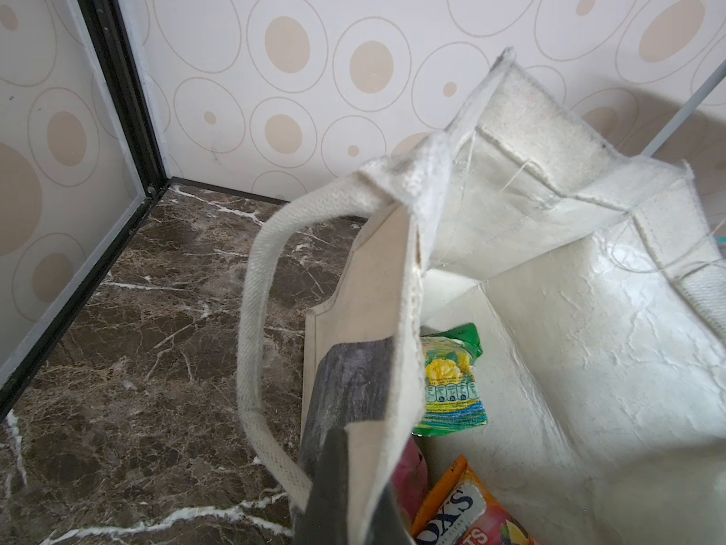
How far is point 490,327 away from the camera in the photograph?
12.67 inches

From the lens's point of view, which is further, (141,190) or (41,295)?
(141,190)

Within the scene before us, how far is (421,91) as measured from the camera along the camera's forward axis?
42.9cm

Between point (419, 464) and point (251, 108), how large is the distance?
1.546 ft

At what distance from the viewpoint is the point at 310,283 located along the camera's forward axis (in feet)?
1.411

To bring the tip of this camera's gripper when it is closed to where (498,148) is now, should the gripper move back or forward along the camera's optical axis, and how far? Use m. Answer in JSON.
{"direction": "forward", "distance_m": 0.054}

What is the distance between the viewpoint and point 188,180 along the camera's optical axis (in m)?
0.517

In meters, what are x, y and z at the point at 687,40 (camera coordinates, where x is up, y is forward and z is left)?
(0.260, 0.386, -0.388)

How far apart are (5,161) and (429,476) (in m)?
0.499

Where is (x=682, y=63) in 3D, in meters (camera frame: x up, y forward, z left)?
(0.245, 0.403, -0.398)

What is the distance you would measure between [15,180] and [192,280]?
191mm

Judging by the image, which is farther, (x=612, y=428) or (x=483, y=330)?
(x=483, y=330)

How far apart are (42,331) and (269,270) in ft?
1.419

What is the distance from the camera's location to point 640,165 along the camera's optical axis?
16.4cm

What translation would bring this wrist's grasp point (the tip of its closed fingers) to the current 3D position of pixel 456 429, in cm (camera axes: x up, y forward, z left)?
(-6.6, 15.4, -7.9)

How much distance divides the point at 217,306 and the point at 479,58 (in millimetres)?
447

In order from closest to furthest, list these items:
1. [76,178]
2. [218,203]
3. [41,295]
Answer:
[41,295] → [76,178] → [218,203]

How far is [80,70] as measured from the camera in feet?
1.159

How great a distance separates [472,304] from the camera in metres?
0.328

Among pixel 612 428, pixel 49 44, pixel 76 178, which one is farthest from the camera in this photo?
pixel 76 178

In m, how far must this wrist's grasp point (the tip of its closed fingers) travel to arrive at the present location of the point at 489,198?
0.145

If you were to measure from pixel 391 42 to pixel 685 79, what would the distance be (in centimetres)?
38.3

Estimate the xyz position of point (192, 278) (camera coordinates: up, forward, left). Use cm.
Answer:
(-0.8, 39.0, 22.5)

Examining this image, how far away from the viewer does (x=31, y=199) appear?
1.039 feet

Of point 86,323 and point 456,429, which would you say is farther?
point 86,323

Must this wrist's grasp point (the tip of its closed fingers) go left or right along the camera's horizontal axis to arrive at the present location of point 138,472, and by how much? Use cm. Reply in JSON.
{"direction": "left", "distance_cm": 19.5}

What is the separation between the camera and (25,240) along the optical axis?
12.47 inches
